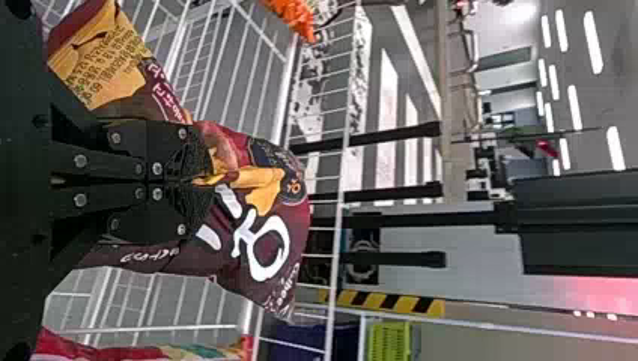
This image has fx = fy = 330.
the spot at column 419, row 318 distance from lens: 141.3 cm
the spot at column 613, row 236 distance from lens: 88.0 cm
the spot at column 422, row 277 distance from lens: 166.8 cm
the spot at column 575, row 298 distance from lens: 134.3 cm
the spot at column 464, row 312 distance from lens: 152.3 cm
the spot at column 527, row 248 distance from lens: 95.3 cm
